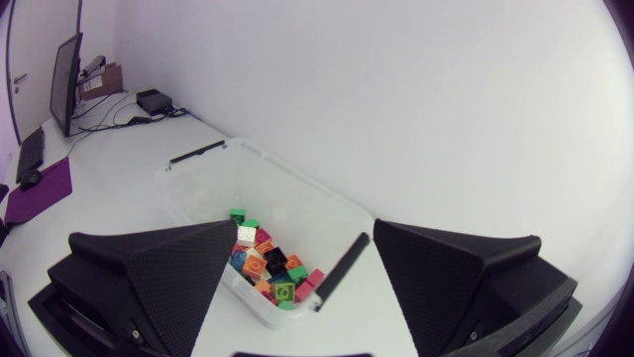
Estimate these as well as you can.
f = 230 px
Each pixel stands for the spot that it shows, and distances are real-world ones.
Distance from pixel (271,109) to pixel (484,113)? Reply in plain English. The direct distance between pixel (484,113) and pixel (271,109) works out to 52.4 centimeters.
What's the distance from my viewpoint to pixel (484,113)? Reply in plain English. Relative to the camera, pixel (484,113) sits at a depth of 32.0 centimeters.
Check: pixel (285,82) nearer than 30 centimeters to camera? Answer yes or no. no
